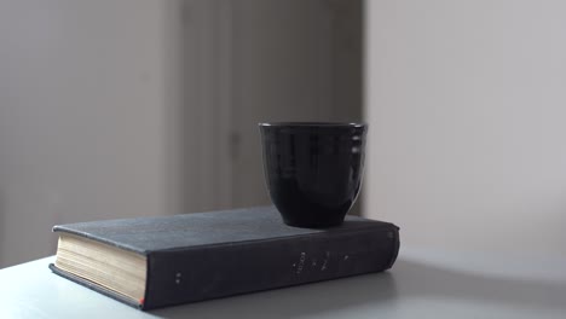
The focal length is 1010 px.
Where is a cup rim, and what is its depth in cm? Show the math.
Location: (313, 125)
Edges: (258, 123), (365, 125)
Size in the image = sqrt((365 - 258)**2 + (125 - 123)**2) = 107 px
Physical size ~ 8.5 cm
Distance = focal length * physical size / size in the image = 1010 * 8.5 / 107 = 80.2 cm
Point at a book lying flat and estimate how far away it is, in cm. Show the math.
Location: (217, 255)
Edges: (50, 265), (398, 248)
Size in the image = sqrt((398 - 50)**2 + (265 - 248)**2) = 348 px
Physical size ~ 26.5 cm
Distance = focal length * physical size / size in the image = 1010 * 26.5 / 348 = 76.9 cm
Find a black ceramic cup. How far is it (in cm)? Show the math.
Location: (313, 169)
Edges: (310, 123), (317, 227)
Size in the image = sqrt((317 - 310)**2 + (227 - 123)**2) = 104 px
Physical size ~ 8.3 cm
Distance = focal length * physical size / size in the image = 1010 * 8.3 / 104 = 80.6 cm
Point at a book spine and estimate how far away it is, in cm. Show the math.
Location: (266, 266)
Edges: (148, 283), (397, 247)
Size in the image = sqrt((397 - 148)**2 + (283 - 247)**2) = 252 px
Physical size ~ 18.9 cm
Distance = focal length * physical size / size in the image = 1010 * 18.9 / 252 = 75.8 cm
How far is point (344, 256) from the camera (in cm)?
81.0
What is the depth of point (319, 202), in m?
0.80
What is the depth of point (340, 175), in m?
0.80
